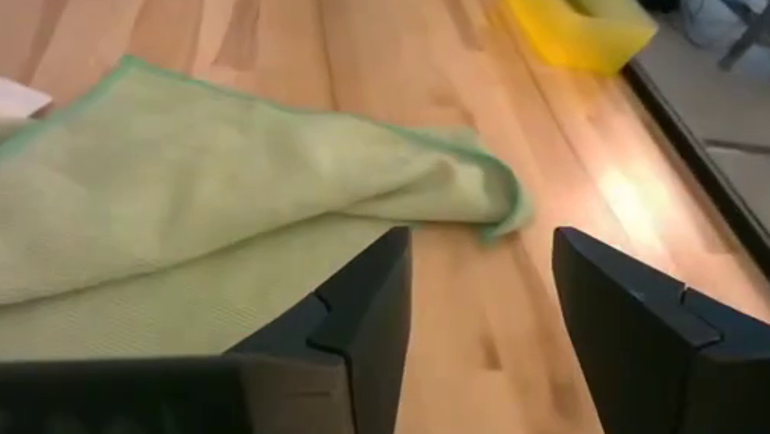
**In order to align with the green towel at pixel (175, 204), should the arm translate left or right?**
Pretty sure it's left.

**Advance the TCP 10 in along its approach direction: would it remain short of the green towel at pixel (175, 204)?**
No

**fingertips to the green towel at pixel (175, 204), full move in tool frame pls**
It's 6.0 in left, 2.1 in down and 5.4 in forward in the gripper's frame.

